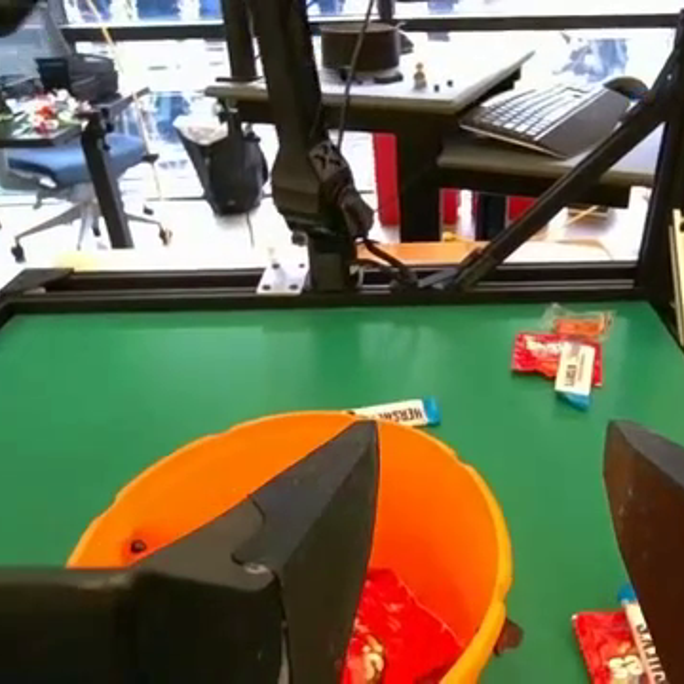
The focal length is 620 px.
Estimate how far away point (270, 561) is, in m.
0.061
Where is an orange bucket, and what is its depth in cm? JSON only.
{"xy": [439, 521], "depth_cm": 31.1}
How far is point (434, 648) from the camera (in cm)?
31.4
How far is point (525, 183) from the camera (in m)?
0.933
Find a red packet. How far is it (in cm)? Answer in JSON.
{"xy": [599, 626], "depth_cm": 35.4}
